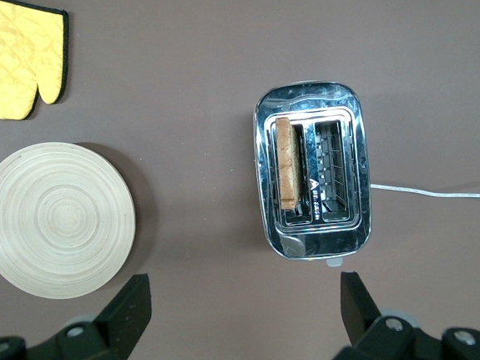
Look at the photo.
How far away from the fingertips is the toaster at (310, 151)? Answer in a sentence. The separation between the fingertips and the toaster at (310, 151) measures 0.297 metres.
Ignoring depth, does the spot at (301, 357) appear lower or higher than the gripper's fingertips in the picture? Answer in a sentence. In the picture, the spot at (301, 357) appears lower than the gripper's fingertips.
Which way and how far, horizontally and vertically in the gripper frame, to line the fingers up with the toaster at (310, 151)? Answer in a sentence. The alignment correction needed for the toaster at (310, 151) in the gripper's frame is 0.073 metres right and 0.040 metres up.
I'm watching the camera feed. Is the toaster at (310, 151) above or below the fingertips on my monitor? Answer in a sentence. In the 2D image, the toaster at (310, 151) is above the fingertips.
